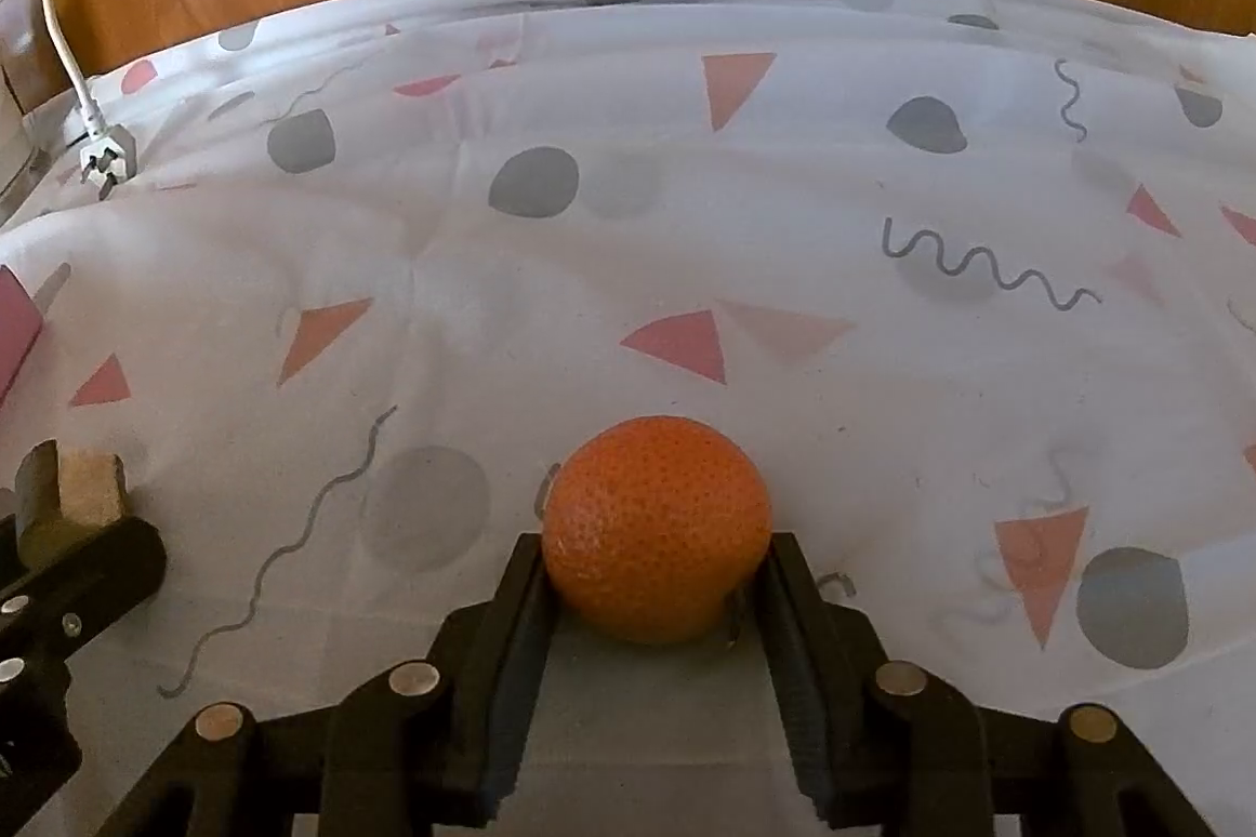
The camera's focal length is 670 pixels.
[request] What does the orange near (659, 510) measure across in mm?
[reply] 35
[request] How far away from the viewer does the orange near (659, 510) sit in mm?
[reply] 99
